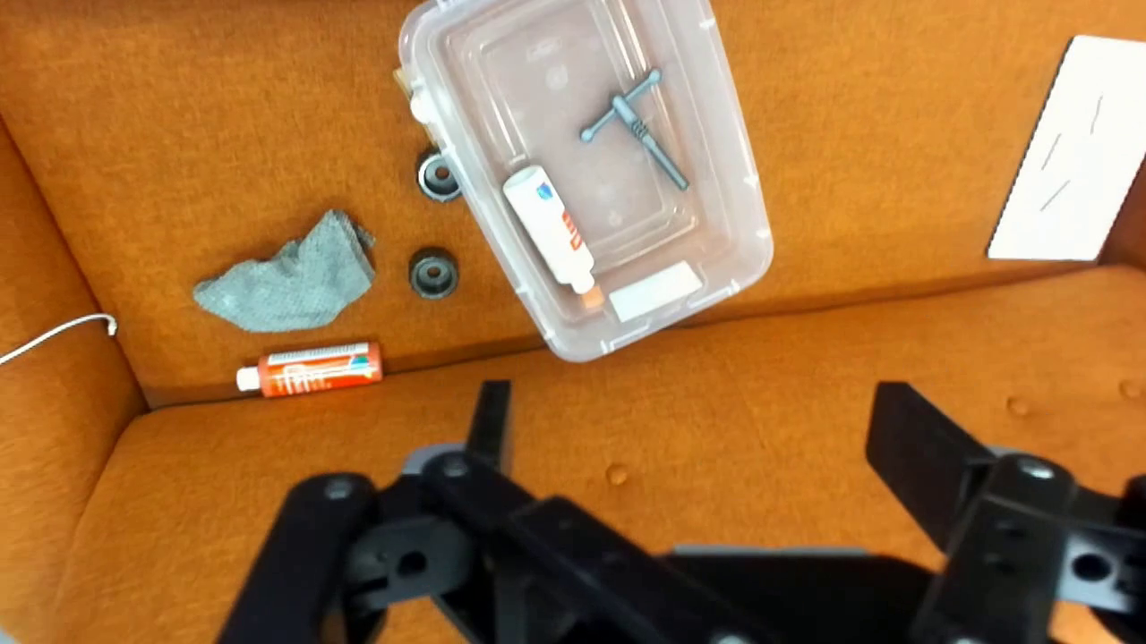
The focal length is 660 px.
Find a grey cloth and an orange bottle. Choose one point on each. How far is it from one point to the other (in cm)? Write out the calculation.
Grey cloth: at (290, 283), depth ≈ 77.9 cm
Orange bottle: at (323, 370), depth ≈ 83.4 cm
Difference across the image ≈ 10.9 cm
Depth difference = 83.4 - 77.9 = 5.5 cm
Straight-line distance = sqrt(difference across the image^2 + depth difference^2) = sqrt(10.9^2 + 5.5^2) = 12.2 cm
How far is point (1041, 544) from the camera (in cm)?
8.9
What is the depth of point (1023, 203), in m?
0.84
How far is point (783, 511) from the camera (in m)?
0.70
